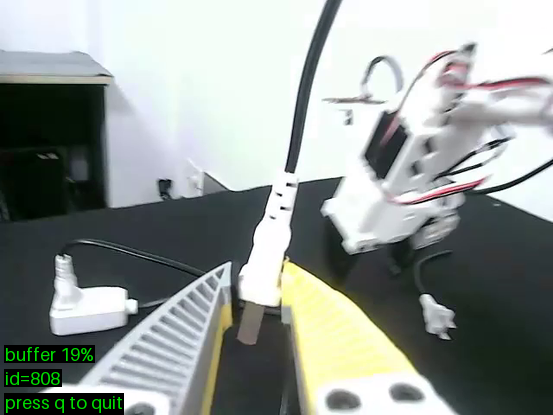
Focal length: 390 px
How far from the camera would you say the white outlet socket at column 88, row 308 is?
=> About 29.1 centimeters
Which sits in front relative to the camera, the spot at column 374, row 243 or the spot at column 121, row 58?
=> The spot at column 374, row 243
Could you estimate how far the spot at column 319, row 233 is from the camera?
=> About 47.4 centimeters
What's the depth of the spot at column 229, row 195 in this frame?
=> About 54.0 centimeters
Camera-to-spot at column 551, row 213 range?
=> About 62.9 centimeters
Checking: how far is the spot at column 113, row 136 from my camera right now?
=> About 148.5 centimeters
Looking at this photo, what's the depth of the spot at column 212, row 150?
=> About 132.1 centimeters
